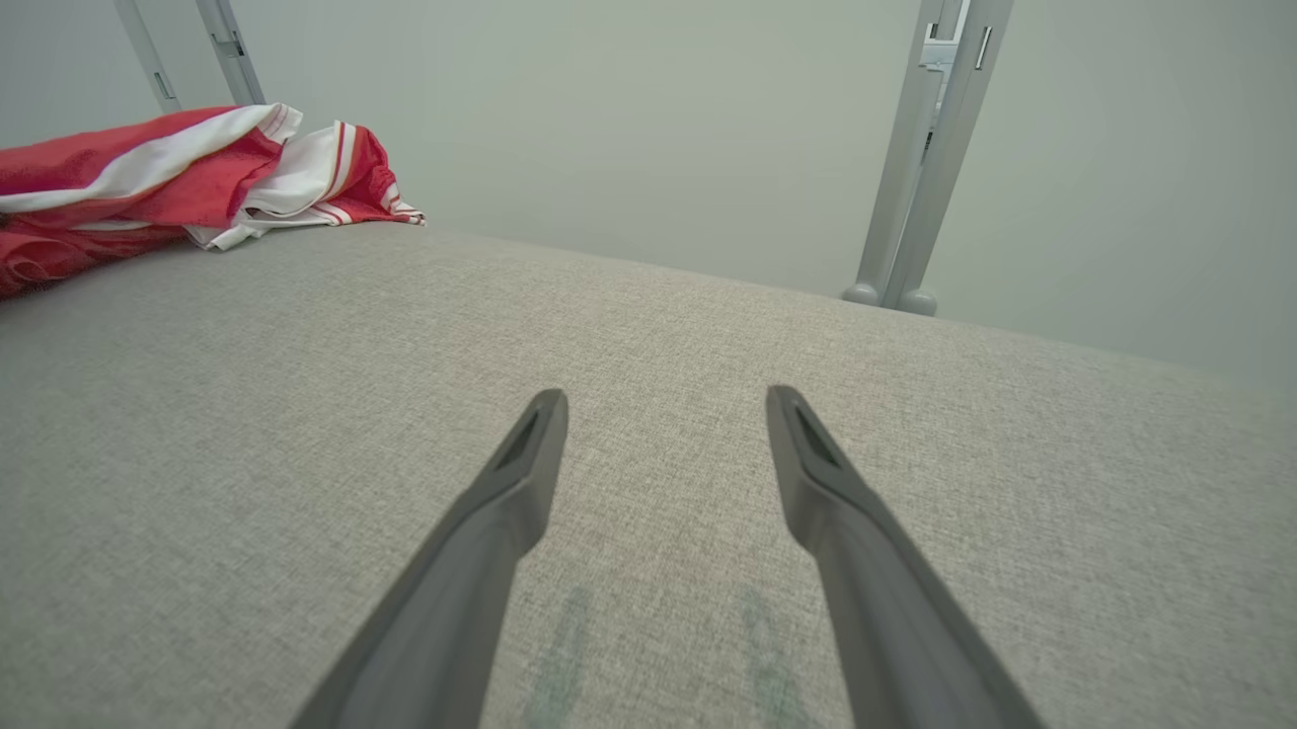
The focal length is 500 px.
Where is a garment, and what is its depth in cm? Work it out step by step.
Position in the image: (209, 175)
Opposite edges: (186, 112), (210, 248)
Size in the image = sqrt((210 - 186)^2 + (248 - 112)^2) = 138 px
Physical size: about 9.8 cm
Depth = focal length * physical size / size in the image = 500 * 9.8 / 138 = 35.5 cm
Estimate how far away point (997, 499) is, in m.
0.161
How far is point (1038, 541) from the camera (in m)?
0.148
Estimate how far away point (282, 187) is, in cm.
37.8
